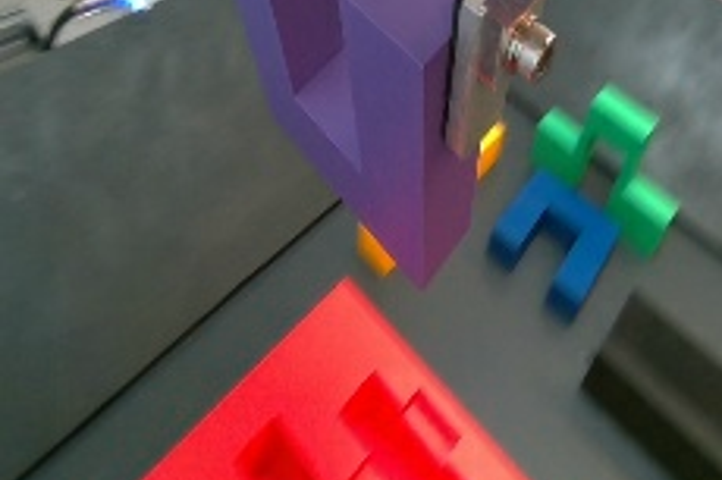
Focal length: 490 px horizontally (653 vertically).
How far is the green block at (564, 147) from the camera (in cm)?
53.4
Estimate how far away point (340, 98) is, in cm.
20.6
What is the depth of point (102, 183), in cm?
39.5
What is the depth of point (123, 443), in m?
0.379
